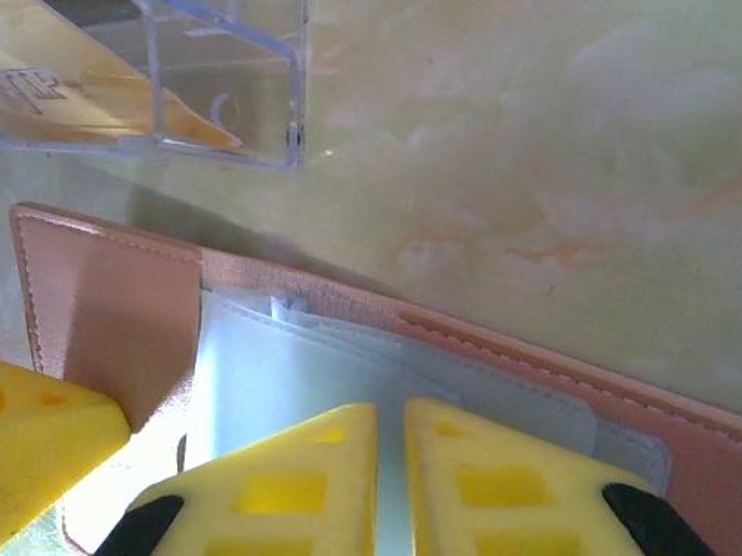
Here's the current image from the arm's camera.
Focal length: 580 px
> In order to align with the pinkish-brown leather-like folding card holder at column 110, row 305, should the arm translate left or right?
left
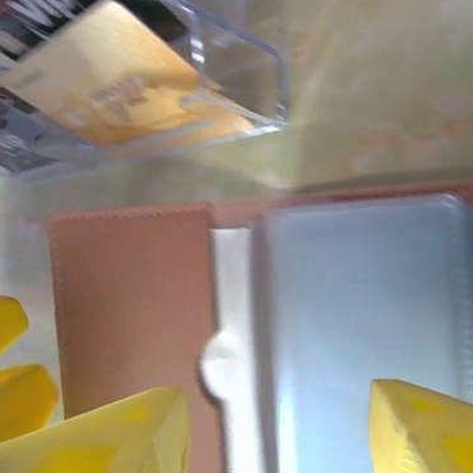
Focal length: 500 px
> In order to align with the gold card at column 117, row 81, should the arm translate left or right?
left
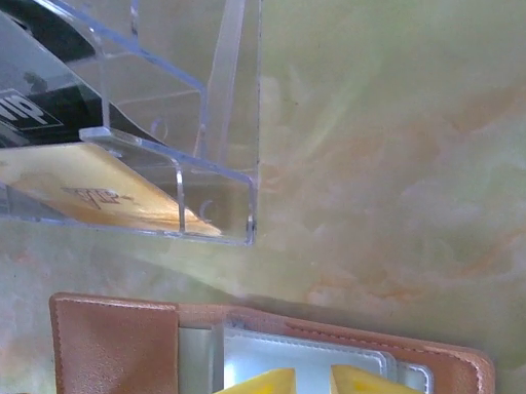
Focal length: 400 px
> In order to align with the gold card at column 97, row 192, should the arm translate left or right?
left
